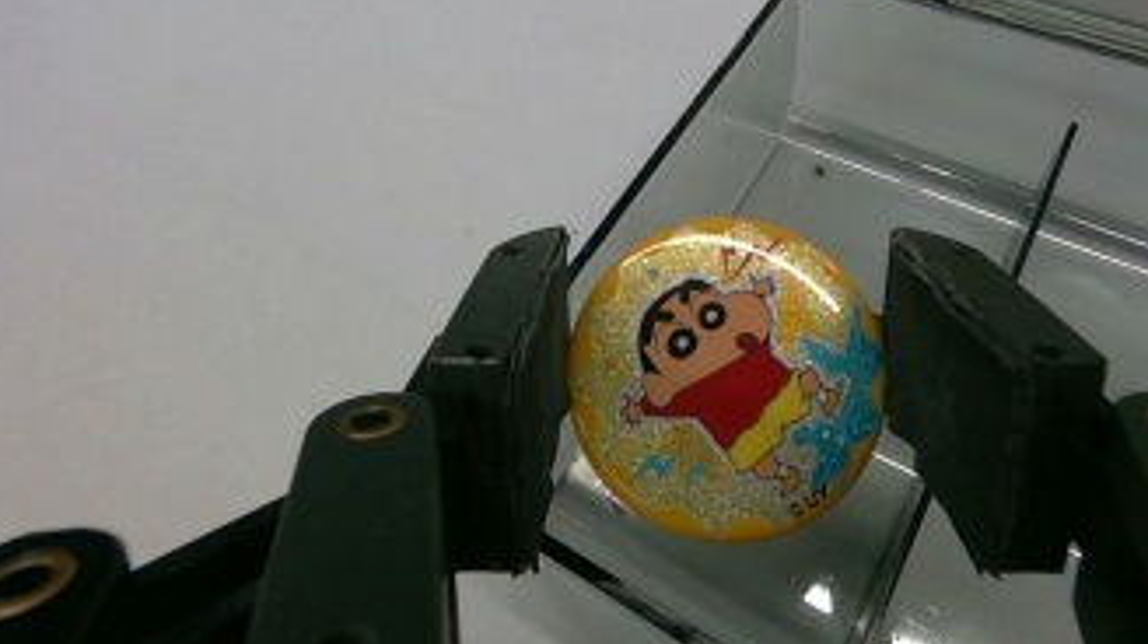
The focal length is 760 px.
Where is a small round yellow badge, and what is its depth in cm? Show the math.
Pixel: (726, 358)
Endpoints: (728, 218), (728, 540)
Size in the image = 540 − 218 = 322 px
Physical size ≈ 3.8 cm
Depth = focal length × physical size ÷ size in the image = 760 × 3.8 ÷ 322 = 9.0 cm
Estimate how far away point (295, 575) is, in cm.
5.0
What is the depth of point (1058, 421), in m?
0.068
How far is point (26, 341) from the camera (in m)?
0.174
